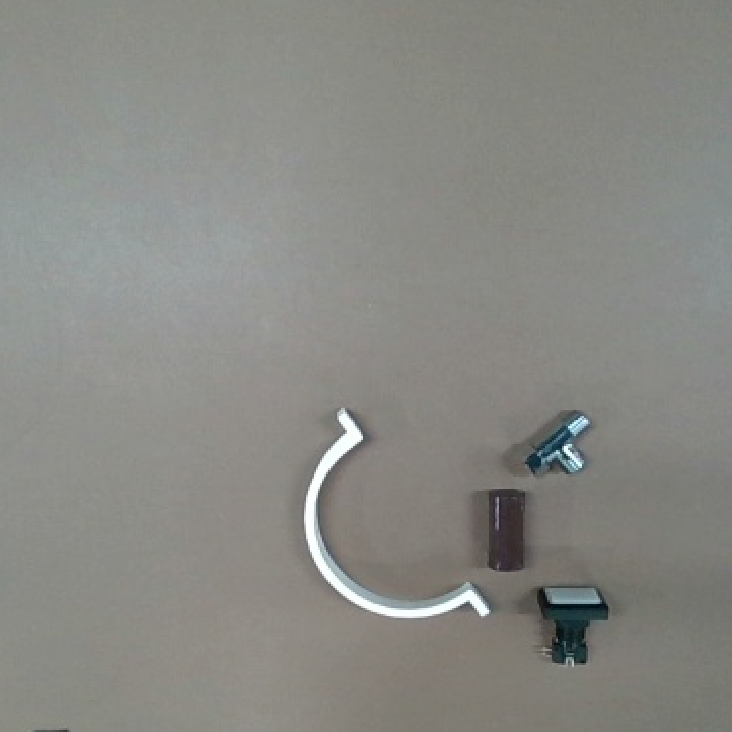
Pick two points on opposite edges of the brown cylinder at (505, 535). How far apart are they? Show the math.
Real size: about 6.4 cm
Edges: (505, 489), (505, 570)
Apparent size = 570 - 489 = 81 px
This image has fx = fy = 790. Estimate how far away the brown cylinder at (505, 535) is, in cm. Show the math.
Distance from the camera = focal length * real size / apparent size = 790 * 6.4 / 81 = 62.4 cm
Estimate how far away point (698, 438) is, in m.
0.614
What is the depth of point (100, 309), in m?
0.623
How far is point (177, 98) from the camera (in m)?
0.591
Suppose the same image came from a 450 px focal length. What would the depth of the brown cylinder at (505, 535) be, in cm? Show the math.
Distance from the camera = focal length * real size / apparent size = 450 * 6.4 / 81 = 35.6 cm
